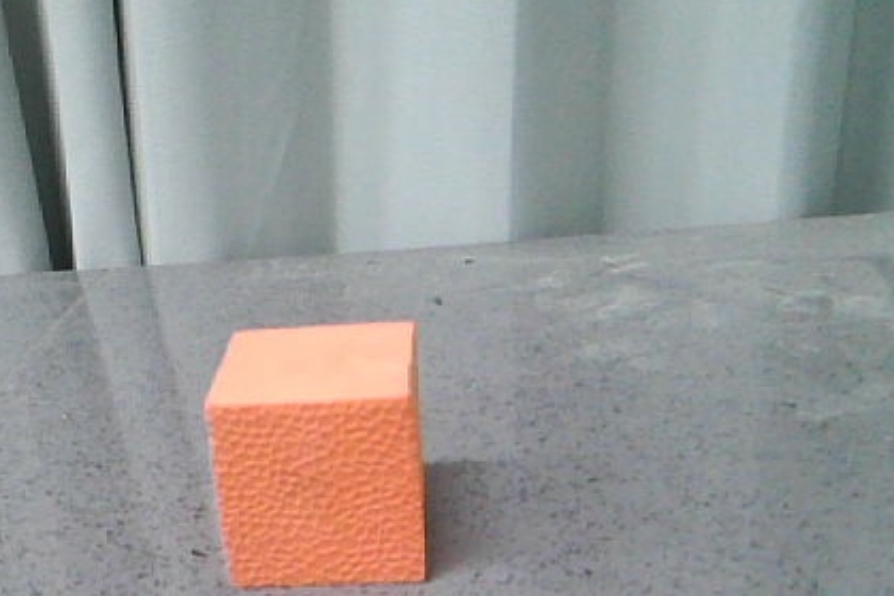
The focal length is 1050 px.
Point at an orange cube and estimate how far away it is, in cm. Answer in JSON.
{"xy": [312, 406], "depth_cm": 28.5}
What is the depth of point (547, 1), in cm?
58.8
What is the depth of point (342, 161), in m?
0.643
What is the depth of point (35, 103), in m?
0.645
